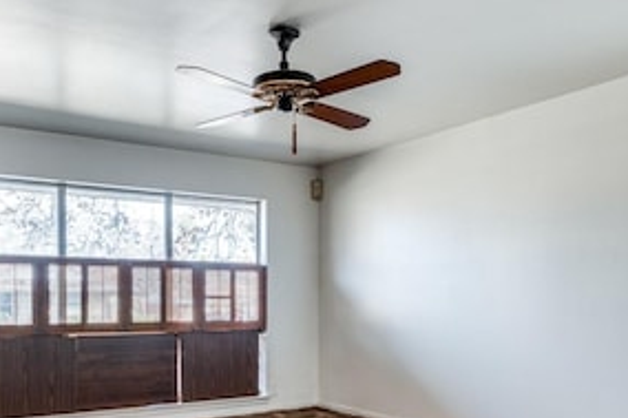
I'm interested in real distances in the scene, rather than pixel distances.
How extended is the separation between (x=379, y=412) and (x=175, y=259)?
2427 millimetres

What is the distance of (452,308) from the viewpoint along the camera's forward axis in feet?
18.5

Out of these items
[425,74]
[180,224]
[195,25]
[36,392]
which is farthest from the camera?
[180,224]

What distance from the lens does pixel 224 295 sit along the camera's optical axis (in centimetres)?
656

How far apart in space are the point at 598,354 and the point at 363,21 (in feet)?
8.95

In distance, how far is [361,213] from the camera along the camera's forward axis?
672cm

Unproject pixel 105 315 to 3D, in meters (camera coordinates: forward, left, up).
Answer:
(5.84, 1.87, -0.96)

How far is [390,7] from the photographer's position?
347cm

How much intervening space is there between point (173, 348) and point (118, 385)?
0.63m

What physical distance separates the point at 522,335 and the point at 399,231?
1.61 meters

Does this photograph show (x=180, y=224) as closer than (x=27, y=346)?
No

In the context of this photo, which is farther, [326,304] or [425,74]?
[326,304]

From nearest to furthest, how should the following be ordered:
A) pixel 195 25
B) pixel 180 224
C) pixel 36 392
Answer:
pixel 195 25 → pixel 36 392 → pixel 180 224

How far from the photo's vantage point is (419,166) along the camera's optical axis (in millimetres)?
6126

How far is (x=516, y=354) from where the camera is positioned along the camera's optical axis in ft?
16.7

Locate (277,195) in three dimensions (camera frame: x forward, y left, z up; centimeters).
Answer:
(702, 39, 10)

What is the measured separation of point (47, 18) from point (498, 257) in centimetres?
358

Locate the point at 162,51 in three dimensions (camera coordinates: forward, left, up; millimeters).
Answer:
(3980, 875, 870)

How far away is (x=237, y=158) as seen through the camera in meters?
6.76

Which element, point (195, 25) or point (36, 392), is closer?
point (195, 25)

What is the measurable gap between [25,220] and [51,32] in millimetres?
2405

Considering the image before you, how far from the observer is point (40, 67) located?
421cm

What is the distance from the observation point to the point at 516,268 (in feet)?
17.0
